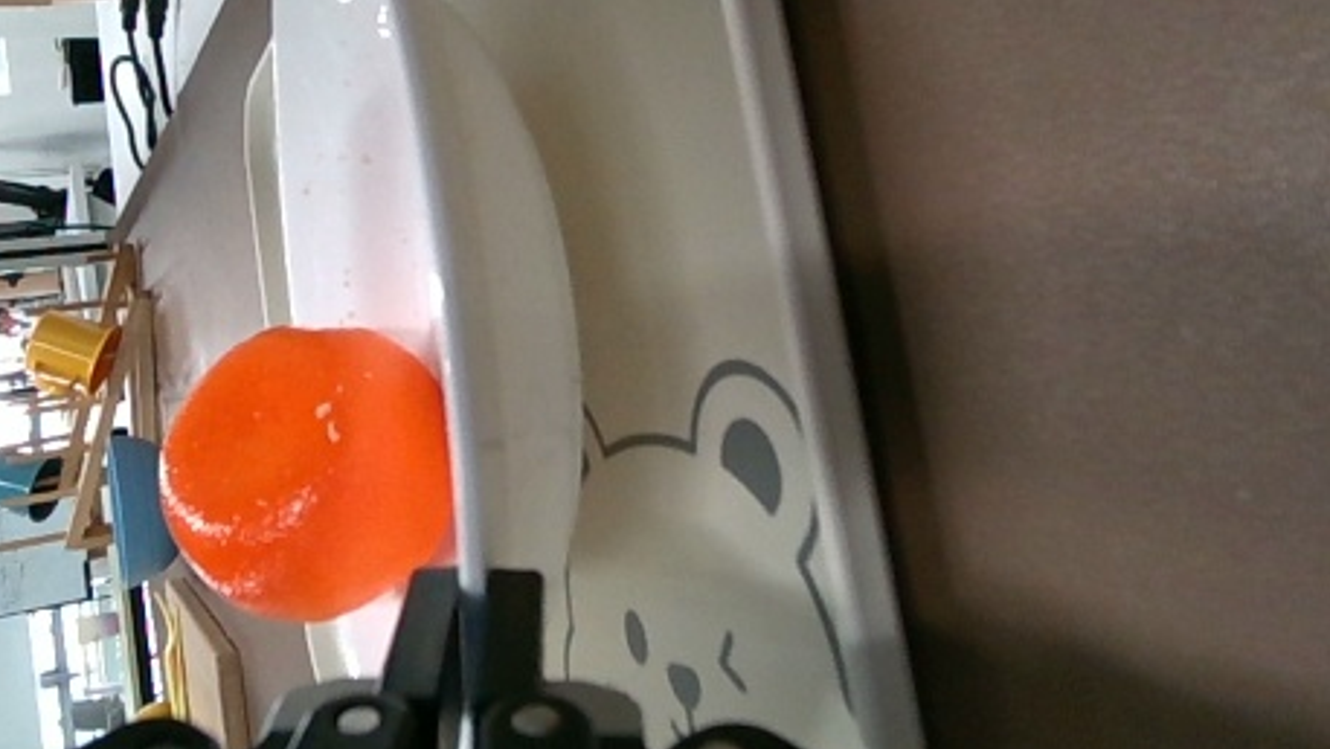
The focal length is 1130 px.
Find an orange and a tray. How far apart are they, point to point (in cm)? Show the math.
Orange: at (309, 471), depth ~ 25.2 cm
Tray: at (701, 256), depth ~ 19.2 cm
Gap across the image ~ 9.4 cm
Depth gap = 25.2 - 19.2 = 6.0 cm
Total distance = sqrt(gap across the image**2 + depth gap**2) = sqrt(9.4**2 + 6.0**2) = 11.2 cm
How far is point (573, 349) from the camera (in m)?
0.187
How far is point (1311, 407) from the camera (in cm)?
10.3
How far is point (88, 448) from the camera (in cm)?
113.4
